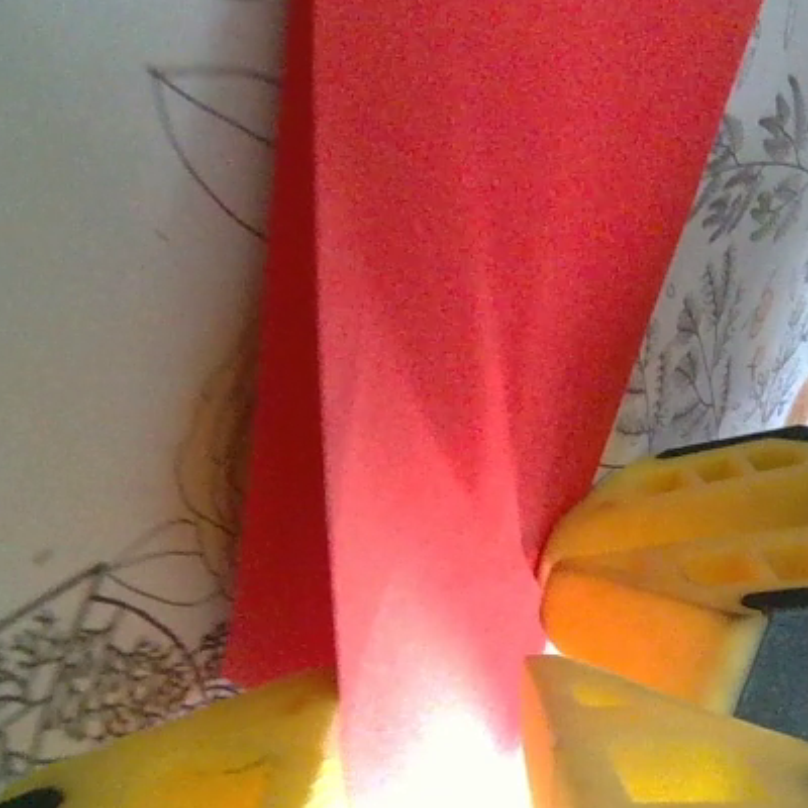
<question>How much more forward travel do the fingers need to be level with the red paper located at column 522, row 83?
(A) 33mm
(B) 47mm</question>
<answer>(A)</answer>
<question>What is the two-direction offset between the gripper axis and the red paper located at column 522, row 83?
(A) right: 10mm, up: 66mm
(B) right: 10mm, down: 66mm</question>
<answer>(A)</answer>
